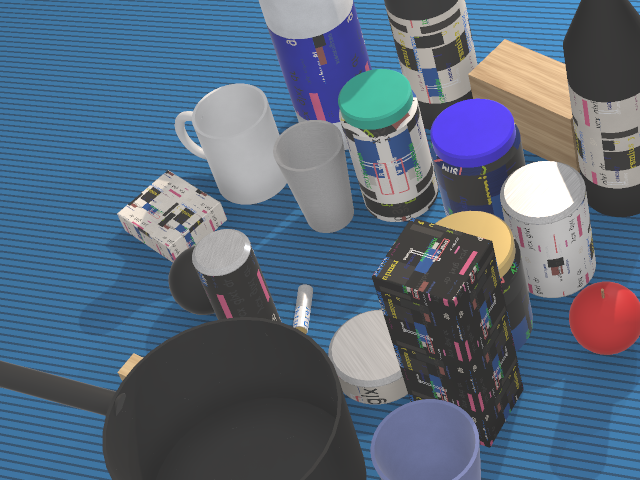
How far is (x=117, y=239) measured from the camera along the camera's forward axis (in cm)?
152.5

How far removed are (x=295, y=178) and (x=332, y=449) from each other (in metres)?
0.324

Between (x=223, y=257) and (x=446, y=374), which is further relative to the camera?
(x=223, y=257)

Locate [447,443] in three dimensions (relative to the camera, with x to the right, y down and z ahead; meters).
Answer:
(0.103, 0.164, 1.202)

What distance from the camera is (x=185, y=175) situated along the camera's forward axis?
1.564m

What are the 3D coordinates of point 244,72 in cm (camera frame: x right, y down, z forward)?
(-8.4, -18.6, 165.2)

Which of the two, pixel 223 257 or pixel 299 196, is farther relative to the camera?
pixel 299 196

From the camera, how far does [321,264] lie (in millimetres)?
1439

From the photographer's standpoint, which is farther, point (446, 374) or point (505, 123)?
point (505, 123)

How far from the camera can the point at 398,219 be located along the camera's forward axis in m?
1.442

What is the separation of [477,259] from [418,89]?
388mm

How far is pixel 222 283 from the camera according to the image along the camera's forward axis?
129.0cm

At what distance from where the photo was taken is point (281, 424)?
4.331ft

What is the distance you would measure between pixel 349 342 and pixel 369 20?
1.568ft

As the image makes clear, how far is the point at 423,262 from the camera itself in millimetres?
1146

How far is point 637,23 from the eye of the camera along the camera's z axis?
1254 millimetres

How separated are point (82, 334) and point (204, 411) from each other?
0.180m

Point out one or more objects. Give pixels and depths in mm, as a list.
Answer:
- box [171,216]: 1489 mm
- battery [303,308]: 1390 mm
